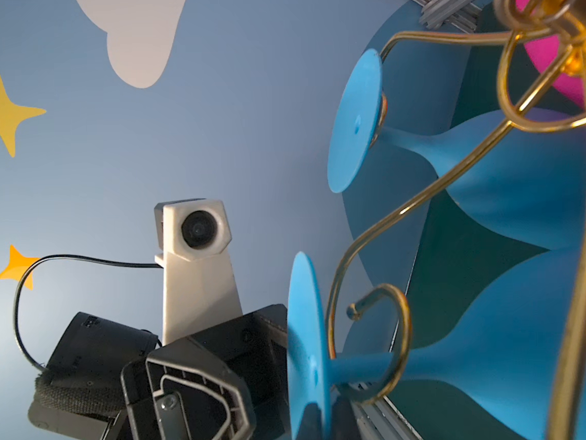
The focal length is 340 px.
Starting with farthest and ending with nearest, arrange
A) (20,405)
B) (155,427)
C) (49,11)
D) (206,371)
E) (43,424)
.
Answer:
(20,405)
(49,11)
(43,424)
(155,427)
(206,371)

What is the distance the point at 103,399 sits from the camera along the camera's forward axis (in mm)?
240

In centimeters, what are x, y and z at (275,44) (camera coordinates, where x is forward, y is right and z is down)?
(60.5, -2.7, -28.5)

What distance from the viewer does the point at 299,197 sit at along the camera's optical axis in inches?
25.23

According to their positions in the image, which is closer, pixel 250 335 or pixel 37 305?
pixel 250 335

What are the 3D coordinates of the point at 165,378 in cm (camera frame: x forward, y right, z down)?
(16.5, -5.8, 6.8)

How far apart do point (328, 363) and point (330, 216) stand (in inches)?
22.57

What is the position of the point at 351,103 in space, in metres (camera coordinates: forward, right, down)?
(0.190, 0.034, -0.061)

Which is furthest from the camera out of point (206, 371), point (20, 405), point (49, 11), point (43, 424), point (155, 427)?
point (20, 405)

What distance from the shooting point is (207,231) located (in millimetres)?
198

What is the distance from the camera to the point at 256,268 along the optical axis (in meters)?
0.635

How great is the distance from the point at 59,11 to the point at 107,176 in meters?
0.227

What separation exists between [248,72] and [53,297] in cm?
45.6

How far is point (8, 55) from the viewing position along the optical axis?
522 millimetres

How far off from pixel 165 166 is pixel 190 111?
0.092 meters

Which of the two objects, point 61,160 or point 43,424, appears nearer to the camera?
point 43,424

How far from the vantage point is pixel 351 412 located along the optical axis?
84mm

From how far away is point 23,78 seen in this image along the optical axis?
52.9 centimetres

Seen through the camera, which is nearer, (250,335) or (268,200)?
(250,335)

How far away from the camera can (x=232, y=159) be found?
60.6 centimetres

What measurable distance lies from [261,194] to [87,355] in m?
0.416

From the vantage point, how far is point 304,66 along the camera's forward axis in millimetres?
620

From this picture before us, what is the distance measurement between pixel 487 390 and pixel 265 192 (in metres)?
0.545
